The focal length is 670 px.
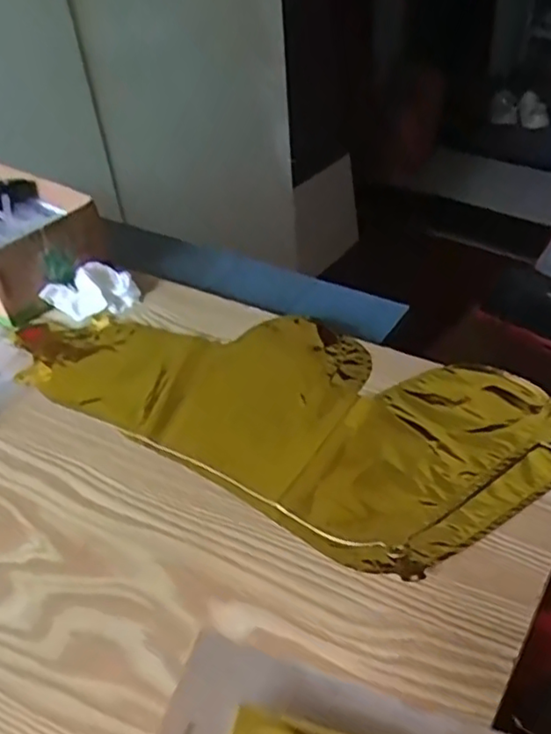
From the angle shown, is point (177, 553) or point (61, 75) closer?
point (177, 553)

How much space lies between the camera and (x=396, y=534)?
41.6cm

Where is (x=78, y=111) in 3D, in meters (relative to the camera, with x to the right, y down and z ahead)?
(-0.281, -0.363, 1.090)

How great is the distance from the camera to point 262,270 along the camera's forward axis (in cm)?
72.4

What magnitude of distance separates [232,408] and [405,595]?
22.4 cm

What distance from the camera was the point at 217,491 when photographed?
0.462 metres

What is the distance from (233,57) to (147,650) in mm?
1175

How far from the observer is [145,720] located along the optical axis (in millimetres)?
335

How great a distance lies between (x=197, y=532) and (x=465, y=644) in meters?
0.187

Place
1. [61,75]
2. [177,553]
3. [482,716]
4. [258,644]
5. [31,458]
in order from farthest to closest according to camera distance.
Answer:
[61,75] > [31,458] > [177,553] > [258,644] > [482,716]

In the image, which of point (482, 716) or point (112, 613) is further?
point (112, 613)

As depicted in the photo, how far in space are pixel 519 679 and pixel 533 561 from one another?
12.78 inches

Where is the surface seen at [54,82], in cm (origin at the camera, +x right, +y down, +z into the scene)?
(-30.5, -39.0, 106.4)

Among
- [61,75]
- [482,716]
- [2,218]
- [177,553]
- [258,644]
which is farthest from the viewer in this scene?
[61,75]

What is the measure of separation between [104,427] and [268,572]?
0.192 m

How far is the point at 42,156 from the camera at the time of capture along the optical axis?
1.127m

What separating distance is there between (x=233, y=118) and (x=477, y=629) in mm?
1164

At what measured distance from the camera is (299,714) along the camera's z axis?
241 millimetres

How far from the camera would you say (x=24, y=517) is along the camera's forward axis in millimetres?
462

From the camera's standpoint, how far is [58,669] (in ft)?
1.206

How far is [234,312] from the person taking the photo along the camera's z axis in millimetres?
633

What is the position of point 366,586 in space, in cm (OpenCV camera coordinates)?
(5.5, 13.5, 38.7)

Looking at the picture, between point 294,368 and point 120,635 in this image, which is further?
point 294,368
